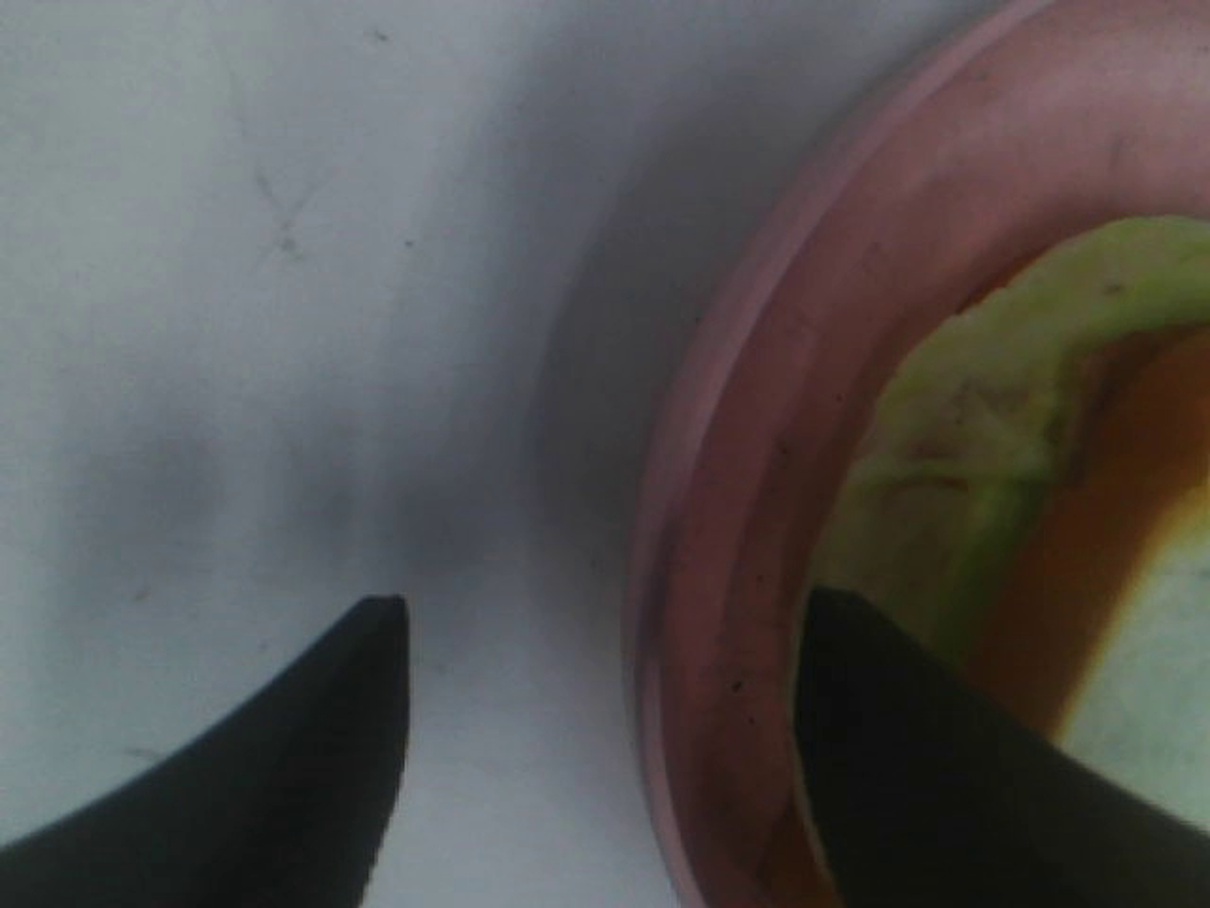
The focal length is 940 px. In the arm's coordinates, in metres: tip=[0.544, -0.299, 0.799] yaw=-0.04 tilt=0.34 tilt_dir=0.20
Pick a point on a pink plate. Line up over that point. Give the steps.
Pink plate: at (1061, 122)
Where the gripper would land: (522, 542)
Gap right in the image: about 0.087 m
Gap up in the image: about 0.068 m
Image right, in the arm's axes = (cos(yaw), sin(yaw)) = (cos(-0.04), sin(-0.04)) = (0.999, -0.040)
Image up, in the arm's axes = (-sin(yaw), cos(yaw)) = (0.040, 0.999)
Move = gap right * image right + gap up * image up = 0.087 * (0.999, -0.040) + 0.068 * (0.040, 0.999) = (0.090, 0.064) m
New position = tip + move = (0.544, -0.299) + (0.090, 0.064) = (0.634, -0.235) m
Length of the move = sqrt(0.090^2 + 0.064^2) = 0.110 m
Lined up before moving (within 0.02 m)? 0.110 >= 0.02, so no
